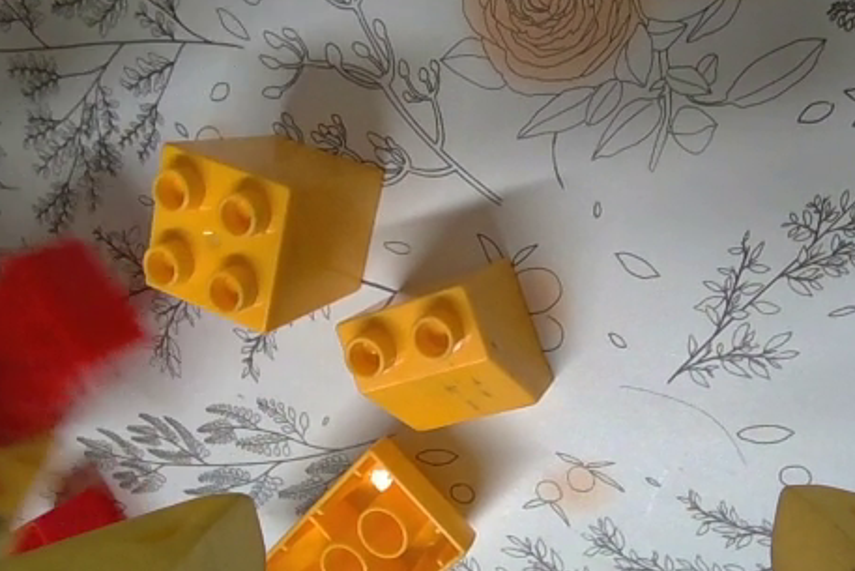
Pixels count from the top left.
Q1. Hooking the red lego seen at column 51, row 319 and towing it rightward across the picture would take it which way, away from the centre or toward the centre?
A1. Toward the centre

Q2. Which way do you tap the red lego seen at column 51, row 319, right or left in this view, to open the gap between it and the orange-yellow brick seen at column 451, row 356?
A2. Left

Q3. Using top-left origin pixel coordinates, which of the orange-yellow lego seen at column 376, row 540 or the red lego seen at column 51, row 319 has the minimum vertical coordinate?
A3. The red lego

